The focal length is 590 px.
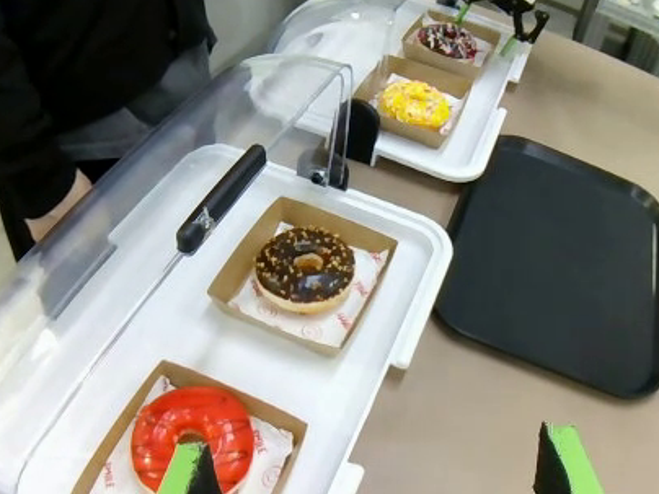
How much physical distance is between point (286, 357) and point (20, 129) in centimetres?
33.3

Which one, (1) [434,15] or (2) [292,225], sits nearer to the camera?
(2) [292,225]

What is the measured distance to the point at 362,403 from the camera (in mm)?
472

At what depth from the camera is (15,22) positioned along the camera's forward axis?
1.674 ft

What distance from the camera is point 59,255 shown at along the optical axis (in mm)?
388

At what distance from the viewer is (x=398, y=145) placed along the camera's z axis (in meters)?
0.698

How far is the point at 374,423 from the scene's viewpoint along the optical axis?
469 millimetres

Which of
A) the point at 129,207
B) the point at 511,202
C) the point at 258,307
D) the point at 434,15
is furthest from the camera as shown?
the point at 434,15

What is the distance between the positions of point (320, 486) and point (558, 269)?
1.157 feet

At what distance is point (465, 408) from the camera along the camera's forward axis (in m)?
0.486

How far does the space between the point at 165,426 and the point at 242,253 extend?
186mm

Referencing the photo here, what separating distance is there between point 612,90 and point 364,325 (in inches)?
26.64

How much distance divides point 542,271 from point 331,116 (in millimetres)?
275

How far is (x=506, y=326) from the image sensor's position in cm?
54.8

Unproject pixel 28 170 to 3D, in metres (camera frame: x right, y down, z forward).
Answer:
(-0.300, -0.080, 0.534)

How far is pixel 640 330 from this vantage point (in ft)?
1.837

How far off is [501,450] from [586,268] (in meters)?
0.254

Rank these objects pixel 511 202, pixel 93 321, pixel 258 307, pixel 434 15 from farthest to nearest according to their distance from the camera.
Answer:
pixel 434 15 > pixel 511 202 > pixel 258 307 > pixel 93 321

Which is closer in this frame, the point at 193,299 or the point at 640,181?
the point at 193,299

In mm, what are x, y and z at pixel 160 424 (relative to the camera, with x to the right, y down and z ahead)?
(-125, 129, 406)

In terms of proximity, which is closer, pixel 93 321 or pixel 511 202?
pixel 93 321

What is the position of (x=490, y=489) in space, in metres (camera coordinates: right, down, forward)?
(0.130, 0.196, 0.435)

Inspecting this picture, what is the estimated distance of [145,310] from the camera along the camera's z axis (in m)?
0.516
